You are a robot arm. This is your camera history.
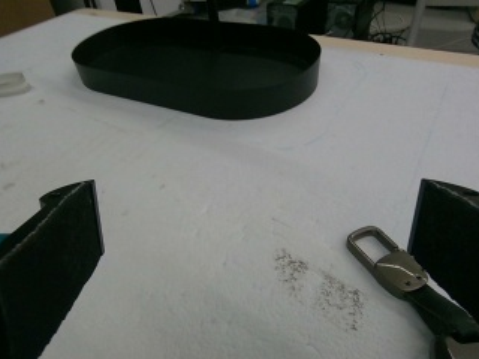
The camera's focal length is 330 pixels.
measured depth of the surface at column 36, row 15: 115 centimetres
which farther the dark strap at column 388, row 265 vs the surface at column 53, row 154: the surface at column 53, row 154
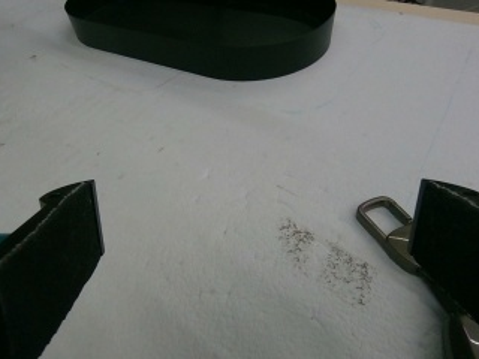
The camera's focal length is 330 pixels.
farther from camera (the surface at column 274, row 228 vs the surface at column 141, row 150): the surface at column 141, row 150
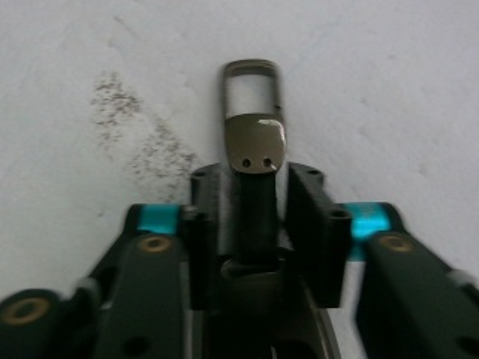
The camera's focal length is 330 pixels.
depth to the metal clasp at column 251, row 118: 10 centimetres
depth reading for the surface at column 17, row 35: 12 centimetres
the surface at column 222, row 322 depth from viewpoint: 8 centimetres
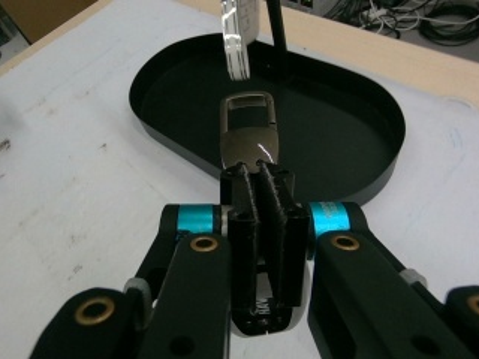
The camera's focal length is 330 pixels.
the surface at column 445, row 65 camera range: 36 centimetres
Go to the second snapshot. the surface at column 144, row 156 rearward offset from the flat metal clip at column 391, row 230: 4 centimetres
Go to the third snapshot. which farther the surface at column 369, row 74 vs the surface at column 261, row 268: the surface at column 369, row 74
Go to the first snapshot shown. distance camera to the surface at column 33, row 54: 47 centimetres
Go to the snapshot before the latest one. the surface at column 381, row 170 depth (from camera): 12 centimetres
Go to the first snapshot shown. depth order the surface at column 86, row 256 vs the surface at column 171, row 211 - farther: the surface at column 171, row 211
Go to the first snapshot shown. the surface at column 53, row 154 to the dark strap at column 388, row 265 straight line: 27 centimetres
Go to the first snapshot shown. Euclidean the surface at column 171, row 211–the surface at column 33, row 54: 42 centimetres
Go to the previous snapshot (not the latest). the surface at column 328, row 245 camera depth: 7 centimetres
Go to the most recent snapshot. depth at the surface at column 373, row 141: 30 centimetres
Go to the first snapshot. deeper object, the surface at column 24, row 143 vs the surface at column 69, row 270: the surface at column 24, row 143
